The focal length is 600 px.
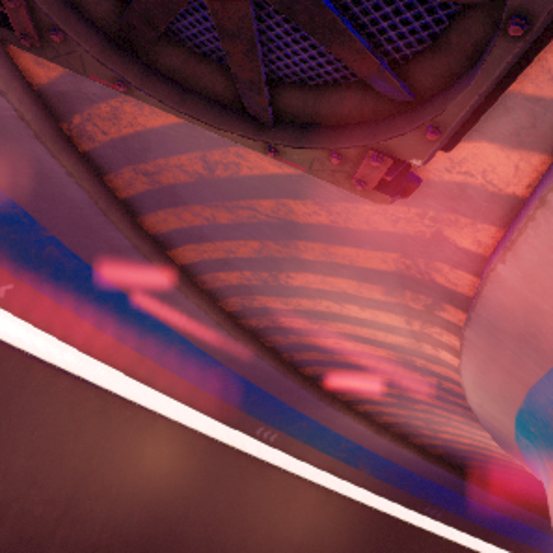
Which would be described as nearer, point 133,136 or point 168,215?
point 133,136

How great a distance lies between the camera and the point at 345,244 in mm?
12449

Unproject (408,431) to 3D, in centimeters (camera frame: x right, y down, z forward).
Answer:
(661, 786, 2942)

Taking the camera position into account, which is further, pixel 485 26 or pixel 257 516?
pixel 257 516

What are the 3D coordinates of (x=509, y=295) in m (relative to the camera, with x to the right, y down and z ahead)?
(3.44, 0.32, 8.94)

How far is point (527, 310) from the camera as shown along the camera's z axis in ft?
29.0

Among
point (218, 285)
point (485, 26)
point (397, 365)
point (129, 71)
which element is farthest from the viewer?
point (397, 365)

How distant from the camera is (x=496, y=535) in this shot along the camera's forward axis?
3679 cm

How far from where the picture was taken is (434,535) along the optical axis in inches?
1398

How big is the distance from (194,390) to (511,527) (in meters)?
25.5

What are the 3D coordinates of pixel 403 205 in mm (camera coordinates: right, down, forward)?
(2055, -1102, 9967)

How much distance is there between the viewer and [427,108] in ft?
20.8

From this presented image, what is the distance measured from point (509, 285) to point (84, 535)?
1764cm

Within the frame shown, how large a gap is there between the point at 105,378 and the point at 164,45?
48.3 ft

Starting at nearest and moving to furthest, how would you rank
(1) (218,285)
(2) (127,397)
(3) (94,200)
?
(3) (94,200)
(1) (218,285)
(2) (127,397)

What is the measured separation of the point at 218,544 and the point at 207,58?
23.8 meters

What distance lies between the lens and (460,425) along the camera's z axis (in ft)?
80.6

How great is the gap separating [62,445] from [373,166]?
606 inches

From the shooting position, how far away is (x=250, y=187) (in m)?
11.8

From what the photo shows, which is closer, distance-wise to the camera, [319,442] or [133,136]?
[133,136]

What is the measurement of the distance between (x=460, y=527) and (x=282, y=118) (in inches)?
1389

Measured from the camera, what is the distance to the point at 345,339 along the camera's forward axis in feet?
63.4

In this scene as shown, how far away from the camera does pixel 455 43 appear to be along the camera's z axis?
19.4 feet
